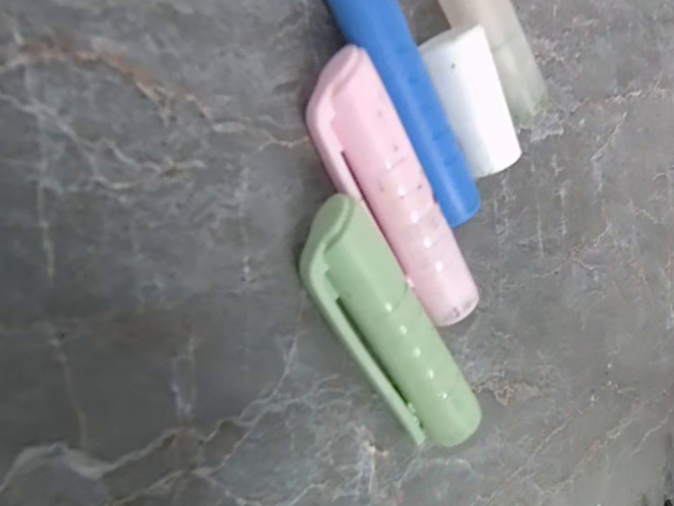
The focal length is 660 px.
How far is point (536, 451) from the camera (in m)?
0.186
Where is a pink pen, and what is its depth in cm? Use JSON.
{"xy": [361, 140], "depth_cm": 12.4}
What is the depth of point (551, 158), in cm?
19.7
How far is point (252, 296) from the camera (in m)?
0.114
